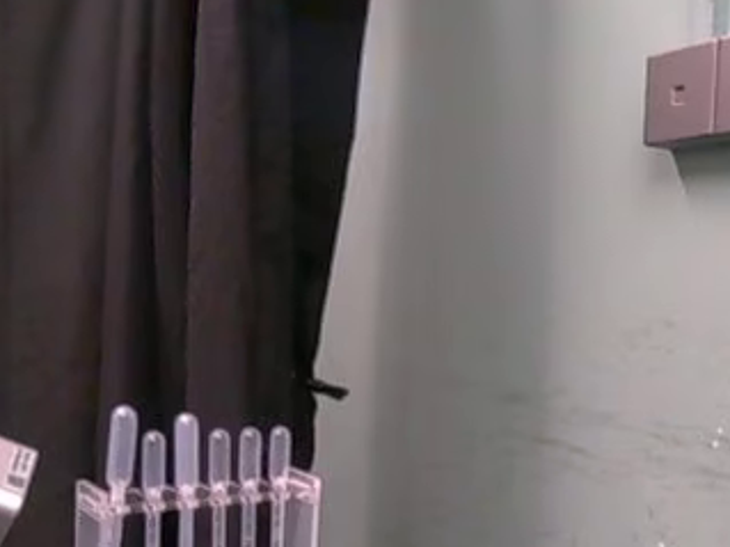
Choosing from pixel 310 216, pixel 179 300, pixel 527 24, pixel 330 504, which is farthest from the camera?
pixel 330 504

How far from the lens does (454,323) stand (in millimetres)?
1257

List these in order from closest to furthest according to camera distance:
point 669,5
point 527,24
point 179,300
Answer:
point 669,5
point 179,300
point 527,24

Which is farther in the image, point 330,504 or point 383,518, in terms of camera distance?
point 330,504

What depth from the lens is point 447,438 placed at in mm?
1256

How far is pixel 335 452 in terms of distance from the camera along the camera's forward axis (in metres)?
1.552

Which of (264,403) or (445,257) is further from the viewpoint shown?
(445,257)

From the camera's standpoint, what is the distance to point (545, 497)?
3.496ft

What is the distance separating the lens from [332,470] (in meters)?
1.550

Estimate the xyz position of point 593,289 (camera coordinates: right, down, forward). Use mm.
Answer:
(261, 18, 1014)

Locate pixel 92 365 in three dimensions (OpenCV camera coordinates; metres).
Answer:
(-0.337, 0.117, 1.160)

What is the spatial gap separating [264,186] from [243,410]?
0.790 ft

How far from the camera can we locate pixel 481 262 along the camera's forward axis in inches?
47.40

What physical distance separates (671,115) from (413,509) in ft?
2.355

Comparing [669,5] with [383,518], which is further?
[383,518]

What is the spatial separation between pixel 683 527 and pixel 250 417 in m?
0.471

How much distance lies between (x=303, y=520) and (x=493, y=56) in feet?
2.456

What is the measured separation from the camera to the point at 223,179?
0.980 metres

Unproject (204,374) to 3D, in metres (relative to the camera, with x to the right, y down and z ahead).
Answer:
(-0.168, 0.109, 0.976)

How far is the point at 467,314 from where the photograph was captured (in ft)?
4.019

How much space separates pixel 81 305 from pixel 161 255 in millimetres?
164

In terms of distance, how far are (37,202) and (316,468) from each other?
675mm

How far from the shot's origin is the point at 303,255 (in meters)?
1.261
